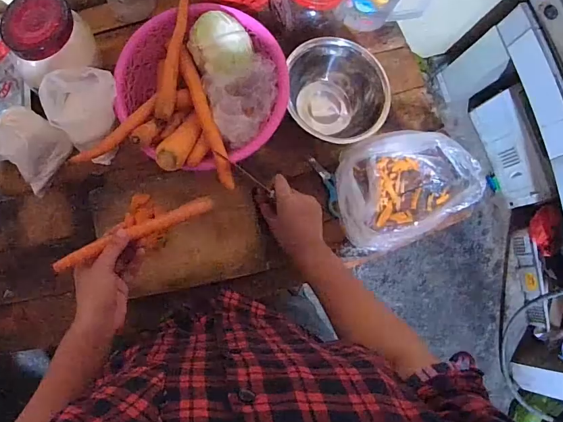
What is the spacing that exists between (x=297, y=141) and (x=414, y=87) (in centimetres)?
26.6

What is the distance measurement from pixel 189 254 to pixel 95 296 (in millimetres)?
205

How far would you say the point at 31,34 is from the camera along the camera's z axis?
428 mm

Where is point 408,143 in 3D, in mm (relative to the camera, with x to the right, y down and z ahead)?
(210, -103, 659)

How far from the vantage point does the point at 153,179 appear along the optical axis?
0.64m

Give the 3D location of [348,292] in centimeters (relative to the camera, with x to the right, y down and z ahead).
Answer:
(8.6, 10.6, 52.5)

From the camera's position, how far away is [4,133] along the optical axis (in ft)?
1.51

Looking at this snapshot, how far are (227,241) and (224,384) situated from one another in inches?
14.38

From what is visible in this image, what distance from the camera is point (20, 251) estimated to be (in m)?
0.58

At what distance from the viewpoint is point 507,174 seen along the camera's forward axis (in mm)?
1591

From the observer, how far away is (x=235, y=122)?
0.57 m

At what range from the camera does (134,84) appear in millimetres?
601

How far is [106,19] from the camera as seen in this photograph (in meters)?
0.67

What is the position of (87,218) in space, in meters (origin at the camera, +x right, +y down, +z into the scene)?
(-0.307, 0.020, 0.616)

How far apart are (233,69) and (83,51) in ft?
0.75

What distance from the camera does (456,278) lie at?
1605 mm
